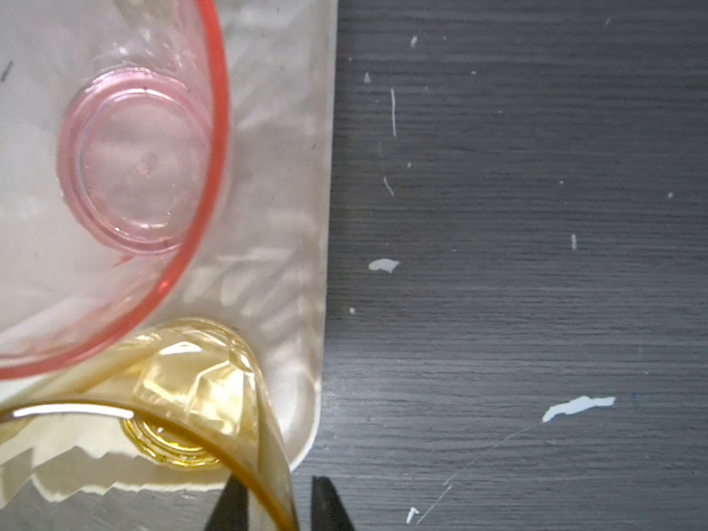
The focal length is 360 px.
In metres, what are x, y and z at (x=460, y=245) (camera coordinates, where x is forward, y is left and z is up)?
(0.164, -0.042, 0.007)

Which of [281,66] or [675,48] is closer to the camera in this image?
[281,66]

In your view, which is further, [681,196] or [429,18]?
[681,196]

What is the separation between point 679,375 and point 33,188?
0.285 meters

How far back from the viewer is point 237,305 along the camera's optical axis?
0.145 metres

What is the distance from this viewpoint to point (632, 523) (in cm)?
20.1

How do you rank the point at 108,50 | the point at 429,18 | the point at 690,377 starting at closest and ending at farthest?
the point at 108,50, the point at 429,18, the point at 690,377

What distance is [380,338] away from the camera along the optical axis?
16.2cm

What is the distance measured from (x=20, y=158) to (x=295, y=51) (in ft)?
0.354

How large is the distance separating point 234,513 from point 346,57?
144 millimetres

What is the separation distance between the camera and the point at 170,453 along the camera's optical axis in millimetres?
134

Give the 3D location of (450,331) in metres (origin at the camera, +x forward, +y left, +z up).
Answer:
(0.168, -0.040, -0.028)

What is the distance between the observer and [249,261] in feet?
0.469

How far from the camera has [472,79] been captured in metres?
0.155

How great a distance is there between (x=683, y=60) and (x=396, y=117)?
11.4cm

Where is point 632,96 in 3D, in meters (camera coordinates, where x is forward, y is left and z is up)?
(0.170, -0.107, 0.062)

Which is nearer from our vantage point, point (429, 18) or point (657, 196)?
point (429, 18)

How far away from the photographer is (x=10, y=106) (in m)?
0.113

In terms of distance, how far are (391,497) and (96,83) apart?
0.673ft

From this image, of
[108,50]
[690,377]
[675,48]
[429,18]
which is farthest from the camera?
[690,377]

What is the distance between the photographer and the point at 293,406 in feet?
0.505

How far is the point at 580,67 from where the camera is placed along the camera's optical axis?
164 mm

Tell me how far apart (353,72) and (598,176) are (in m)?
0.108
